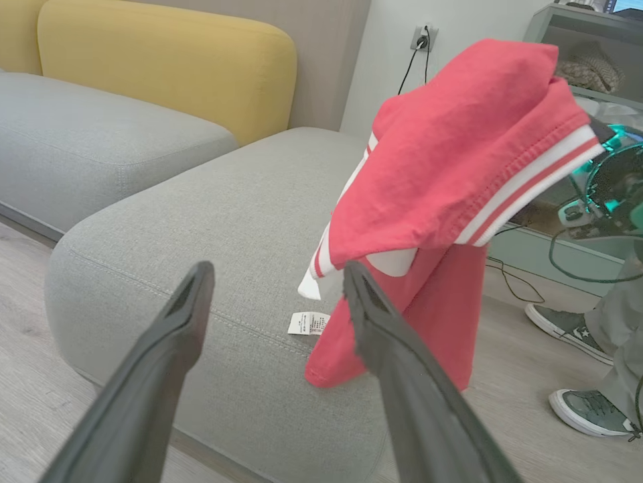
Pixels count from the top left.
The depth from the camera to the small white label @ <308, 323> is 15.5 in.
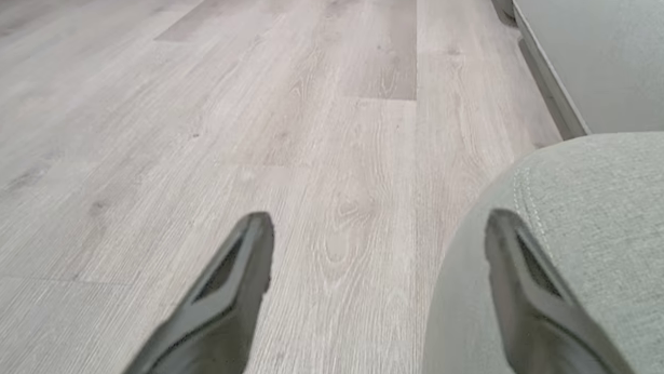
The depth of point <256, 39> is 58.9 in.
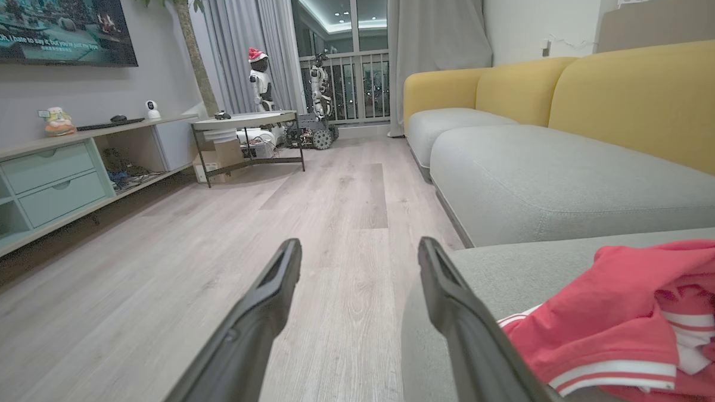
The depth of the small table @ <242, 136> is 95.6 in.
